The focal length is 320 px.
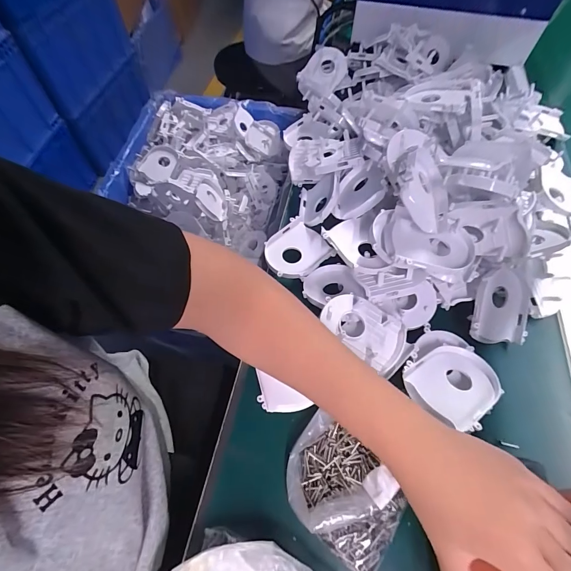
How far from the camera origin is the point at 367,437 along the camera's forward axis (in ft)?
0.76

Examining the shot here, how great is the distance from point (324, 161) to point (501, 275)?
0.24m

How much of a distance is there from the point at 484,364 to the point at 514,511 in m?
0.15

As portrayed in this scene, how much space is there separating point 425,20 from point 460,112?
21.3 cm

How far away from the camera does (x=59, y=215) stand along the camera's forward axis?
18.6 cm

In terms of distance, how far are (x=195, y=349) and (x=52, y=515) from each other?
299 millimetres

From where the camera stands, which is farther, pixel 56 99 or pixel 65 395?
pixel 56 99

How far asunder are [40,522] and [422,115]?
20.52 inches

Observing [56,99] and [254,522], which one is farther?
[56,99]

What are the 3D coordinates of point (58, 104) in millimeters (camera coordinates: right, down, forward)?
(-724, -577, 1040)

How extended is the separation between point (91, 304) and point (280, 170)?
26.38 inches

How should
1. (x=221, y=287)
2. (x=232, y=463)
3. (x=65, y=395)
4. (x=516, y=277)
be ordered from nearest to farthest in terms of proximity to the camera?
(x=65, y=395), (x=221, y=287), (x=232, y=463), (x=516, y=277)

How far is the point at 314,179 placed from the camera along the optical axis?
45.0 cm

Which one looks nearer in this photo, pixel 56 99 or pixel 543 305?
pixel 543 305

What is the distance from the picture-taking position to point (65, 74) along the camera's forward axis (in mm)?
1152

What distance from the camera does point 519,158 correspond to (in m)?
0.34

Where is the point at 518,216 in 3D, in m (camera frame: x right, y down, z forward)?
(0.202, -0.060, 0.273)

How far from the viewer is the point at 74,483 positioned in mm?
204

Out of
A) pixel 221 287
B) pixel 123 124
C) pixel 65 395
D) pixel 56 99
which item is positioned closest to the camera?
pixel 65 395

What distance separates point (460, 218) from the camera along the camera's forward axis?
31.1 centimetres

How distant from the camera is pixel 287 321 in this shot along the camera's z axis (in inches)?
10.19

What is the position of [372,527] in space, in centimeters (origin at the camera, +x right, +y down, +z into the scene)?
(7.2, 19.8, 26.4)

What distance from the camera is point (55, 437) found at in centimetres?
19.3
